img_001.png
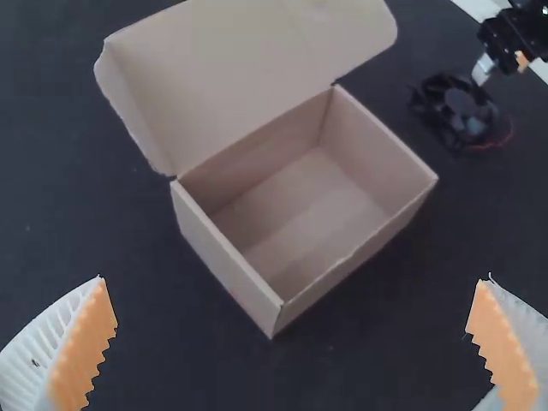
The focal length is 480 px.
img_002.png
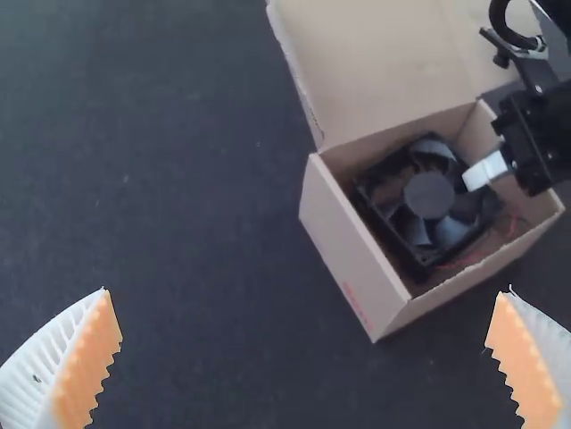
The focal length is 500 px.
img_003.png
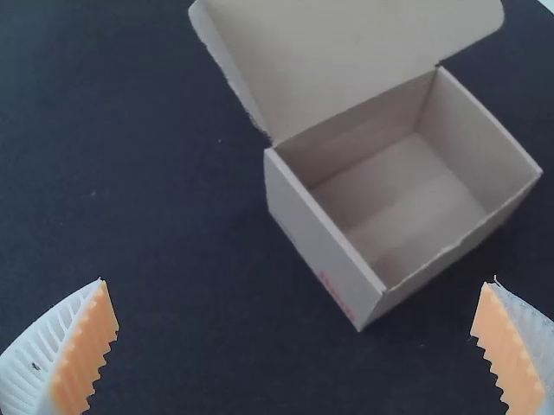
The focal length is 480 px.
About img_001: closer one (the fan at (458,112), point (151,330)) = Point (151,330).
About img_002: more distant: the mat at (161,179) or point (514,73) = The mat at (161,179).
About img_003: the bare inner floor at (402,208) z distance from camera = 16.1 inches.
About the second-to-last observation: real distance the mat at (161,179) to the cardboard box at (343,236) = 7.2 inches.
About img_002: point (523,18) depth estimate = 13.5 inches.
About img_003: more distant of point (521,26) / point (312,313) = Point (521,26).
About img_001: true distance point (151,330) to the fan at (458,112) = 15.7 inches.
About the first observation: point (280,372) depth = 14.6 inches.
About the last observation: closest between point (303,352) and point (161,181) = Point (303,352).
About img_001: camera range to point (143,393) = 13.6 inches.
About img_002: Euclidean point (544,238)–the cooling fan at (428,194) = 6.9 inches.
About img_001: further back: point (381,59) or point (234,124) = Point (381,59).
